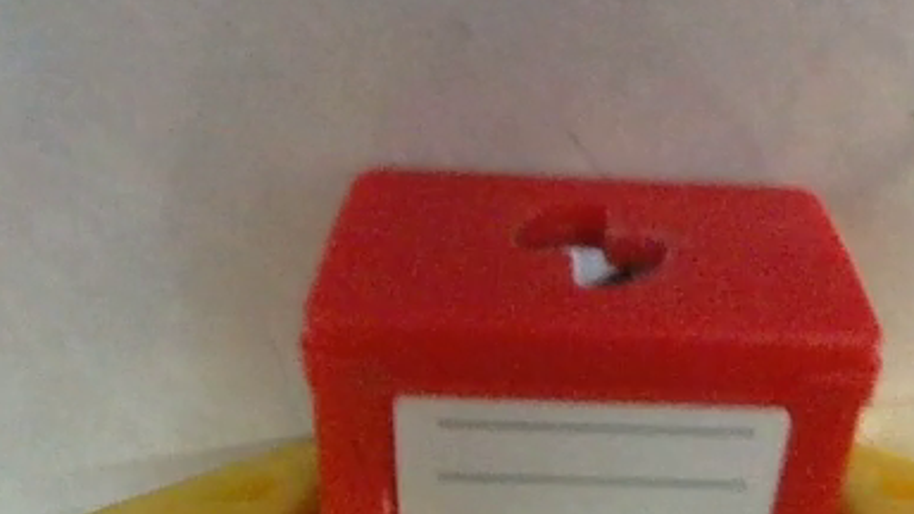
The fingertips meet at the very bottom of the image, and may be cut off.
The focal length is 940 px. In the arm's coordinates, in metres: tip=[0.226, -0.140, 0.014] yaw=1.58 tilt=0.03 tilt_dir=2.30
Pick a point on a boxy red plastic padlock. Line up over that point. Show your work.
Boxy red plastic padlock: pixel (591, 443)
Going straight down, the gripper lands at: (573, 490)
Gap right in the image ≈ 0.001 m
Gap up in the image ≈ 0.025 m
Image right, in the arm's axes = (cos(yaw), sin(yaw)) = (cos(1.58), sin(1.58)) = (-0.009, 1.000)
Image up, in the arm's axes = (-sin(yaw), cos(yaw)) = (-1.000, -0.009)
Move = gap right * image right + gap up * image up = 0.001 * (-0.009, 1.000) + 0.025 * (-1.000, -0.009) = (-0.025, 0.001) m
Target = tip + move = (0.226, -0.140) + (-0.025, 0.001) = (0.201, -0.139) m
Distance to move = sqrt((-0.025)^2 + 0.001^2) = 0.025 m
Already lined up (within 0.02 m)? 0.025 >= 0.02, so no
